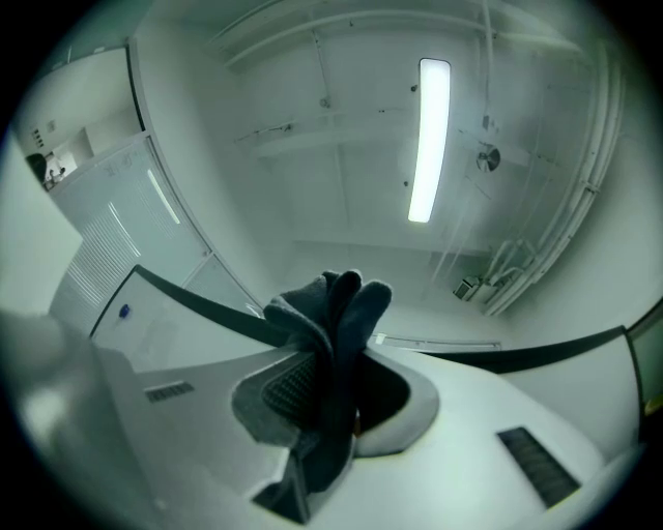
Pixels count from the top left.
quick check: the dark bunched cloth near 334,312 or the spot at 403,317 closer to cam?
the dark bunched cloth near 334,312
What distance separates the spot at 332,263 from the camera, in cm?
~263.2 cm
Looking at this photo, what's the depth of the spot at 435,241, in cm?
~214.3 cm
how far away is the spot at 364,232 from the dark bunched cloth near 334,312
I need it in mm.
~2386 mm
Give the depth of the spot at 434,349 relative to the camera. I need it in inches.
~65.0 in
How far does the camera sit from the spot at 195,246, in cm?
~118.6 cm
